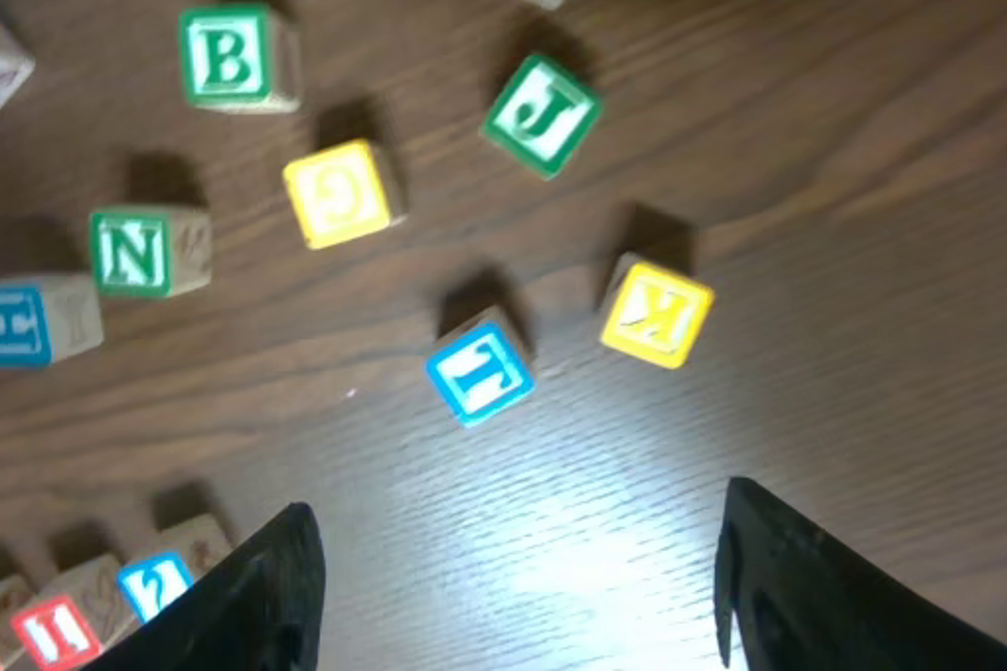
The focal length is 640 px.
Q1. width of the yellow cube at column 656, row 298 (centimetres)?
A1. The yellow cube at column 656, row 298: about 3.3cm.

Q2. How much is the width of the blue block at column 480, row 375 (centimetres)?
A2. Close to 3.0cm.

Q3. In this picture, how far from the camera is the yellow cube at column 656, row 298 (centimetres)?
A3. Roughly 22.1cm from the viewpoint.

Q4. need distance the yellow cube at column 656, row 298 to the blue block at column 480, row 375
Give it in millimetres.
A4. I'd say 67mm.

